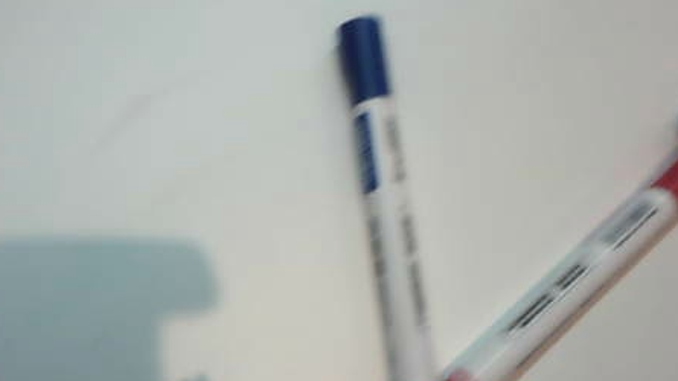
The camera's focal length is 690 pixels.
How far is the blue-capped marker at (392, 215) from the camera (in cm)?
25.9
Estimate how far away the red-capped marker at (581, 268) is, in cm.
24.0
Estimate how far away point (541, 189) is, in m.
0.272
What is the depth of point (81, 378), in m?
0.237
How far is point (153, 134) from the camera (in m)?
0.254
